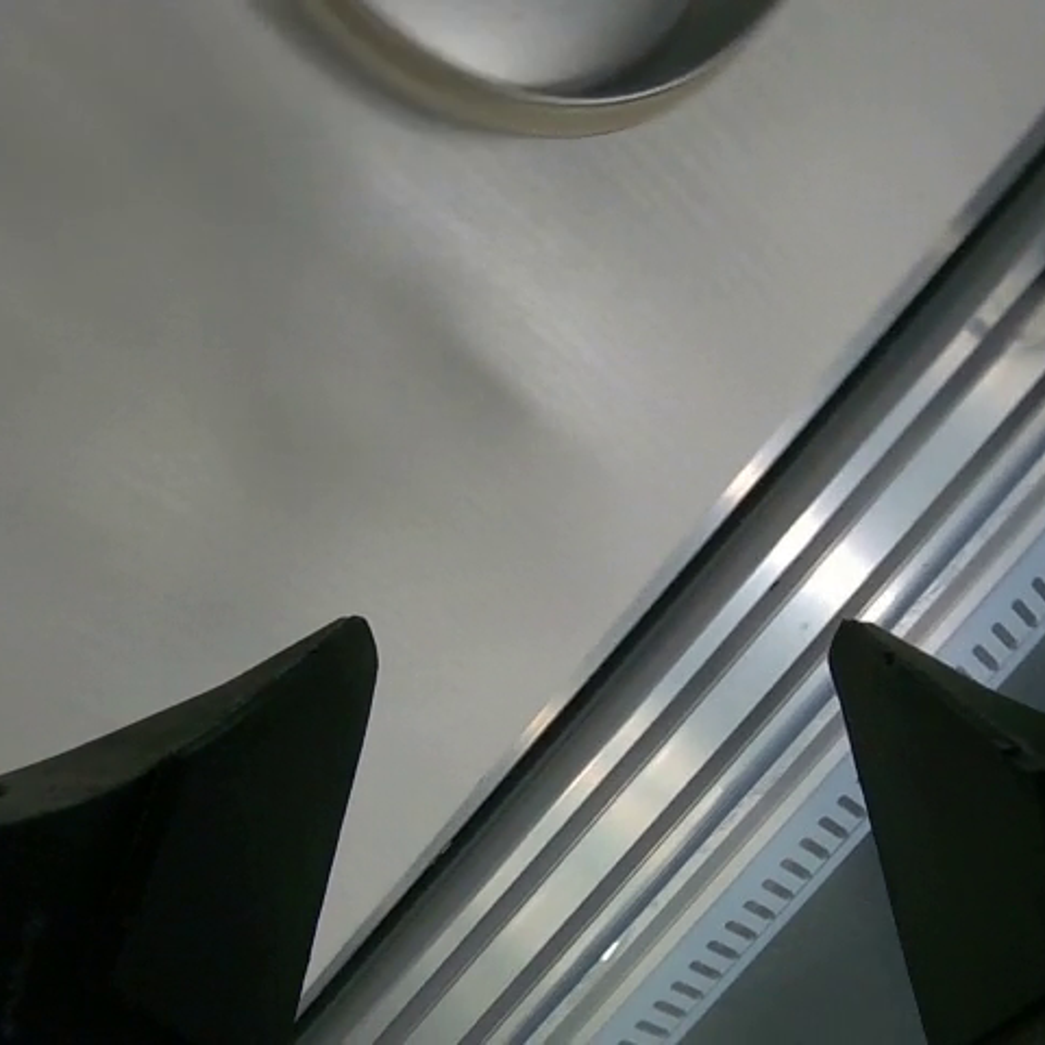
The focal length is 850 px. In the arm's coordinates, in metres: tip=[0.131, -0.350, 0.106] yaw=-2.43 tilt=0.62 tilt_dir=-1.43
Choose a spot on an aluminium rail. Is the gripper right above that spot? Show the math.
Aluminium rail: at (856, 588)
Where the gripper would land: (489, 490)
Offset right in the picture ≈ 0.125 m
Offset up in the picture ≈ -0.047 m
Picture right, in the arm's axes = (cos(yaw), sin(yaw)) = (cos(-2.43), sin(-2.43)) = (-0.757, -0.653)
Picture up, in the arm's axes = (-sin(yaw), cos(yaw)) = (0.653, -0.757)
Move = offset right · picture right + offset up · picture up = 0.125 · (-0.757, -0.653) + (-0.047) · (0.653, -0.757) = (-0.125, -0.046) m
New position = tip + move = (0.131, -0.350) + (-0.125, -0.046) = (0.006, -0.396) m
Length of the move = √((-0.125)² + (-0.046)²) = 0.133 m
Lined up (within 0.02 m)? 0.133 ≥ 0.02, so no
